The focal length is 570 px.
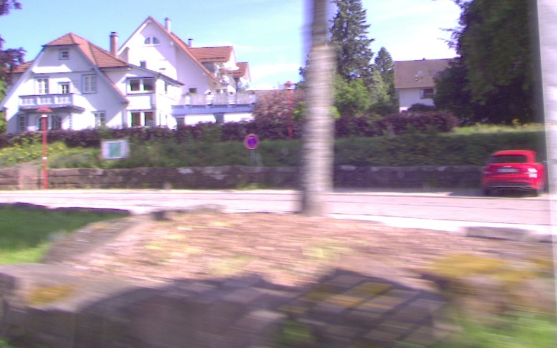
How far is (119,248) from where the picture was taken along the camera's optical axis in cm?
535

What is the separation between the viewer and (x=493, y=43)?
24.6 meters

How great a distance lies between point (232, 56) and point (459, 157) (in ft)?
155

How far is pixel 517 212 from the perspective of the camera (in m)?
12.6

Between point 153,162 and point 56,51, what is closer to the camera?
point 153,162

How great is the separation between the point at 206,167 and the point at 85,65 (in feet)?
82.8

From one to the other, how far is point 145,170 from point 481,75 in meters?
15.9

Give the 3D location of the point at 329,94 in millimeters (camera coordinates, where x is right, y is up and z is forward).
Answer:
(543, 808, 5924)

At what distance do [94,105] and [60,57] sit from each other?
4514mm

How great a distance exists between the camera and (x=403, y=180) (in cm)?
2377

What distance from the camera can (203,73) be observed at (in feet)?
206

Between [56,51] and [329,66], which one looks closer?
[329,66]

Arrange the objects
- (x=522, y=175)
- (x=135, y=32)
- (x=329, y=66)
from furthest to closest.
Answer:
(x=135, y=32)
(x=522, y=175)
(x=329, y=66)

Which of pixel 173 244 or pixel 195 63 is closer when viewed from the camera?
pixel 173 244

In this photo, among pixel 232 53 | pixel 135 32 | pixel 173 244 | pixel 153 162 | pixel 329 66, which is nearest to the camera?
pixel 173 244

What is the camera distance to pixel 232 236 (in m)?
4.93

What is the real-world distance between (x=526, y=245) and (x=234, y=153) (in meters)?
23.3

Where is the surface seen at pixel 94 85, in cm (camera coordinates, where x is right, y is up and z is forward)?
(-1430, 676, 4626)

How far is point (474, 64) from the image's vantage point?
82.7 ft

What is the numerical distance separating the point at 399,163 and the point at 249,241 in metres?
20.3

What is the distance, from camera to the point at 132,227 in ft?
19.3

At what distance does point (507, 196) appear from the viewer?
17.4 metres

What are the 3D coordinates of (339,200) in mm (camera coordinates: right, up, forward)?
(1806, -750, 16486)
